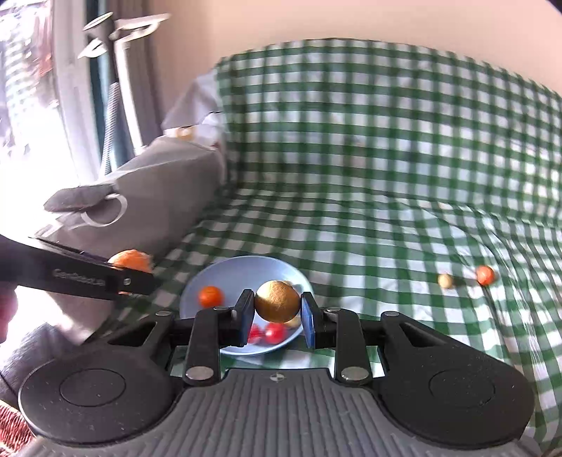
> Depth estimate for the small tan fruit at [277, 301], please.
13 cm.
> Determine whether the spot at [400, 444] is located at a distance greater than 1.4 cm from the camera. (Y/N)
Y.
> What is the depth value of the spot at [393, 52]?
52 cm.
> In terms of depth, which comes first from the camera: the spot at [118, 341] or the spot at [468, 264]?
The spot at [118, 341].
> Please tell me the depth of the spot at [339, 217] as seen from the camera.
59 cm.
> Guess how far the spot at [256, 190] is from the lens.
73 cm.
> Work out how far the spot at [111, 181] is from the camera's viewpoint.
43 cm.
